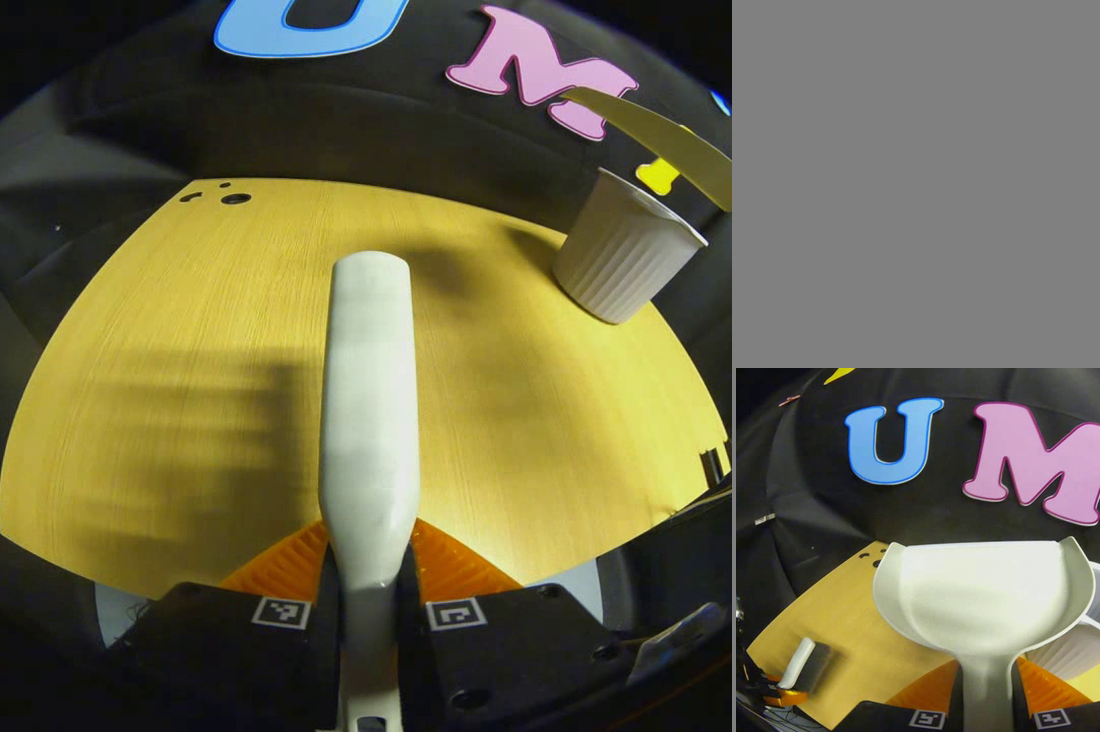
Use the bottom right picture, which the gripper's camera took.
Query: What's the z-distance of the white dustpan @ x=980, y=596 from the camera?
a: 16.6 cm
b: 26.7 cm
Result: a
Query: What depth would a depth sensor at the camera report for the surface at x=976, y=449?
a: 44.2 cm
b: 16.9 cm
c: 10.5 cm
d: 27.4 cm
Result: a
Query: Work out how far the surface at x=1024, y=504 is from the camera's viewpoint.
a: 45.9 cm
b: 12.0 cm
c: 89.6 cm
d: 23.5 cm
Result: a
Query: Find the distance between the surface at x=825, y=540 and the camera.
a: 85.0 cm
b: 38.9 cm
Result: a
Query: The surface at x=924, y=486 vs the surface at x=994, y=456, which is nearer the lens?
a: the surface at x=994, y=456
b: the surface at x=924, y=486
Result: a
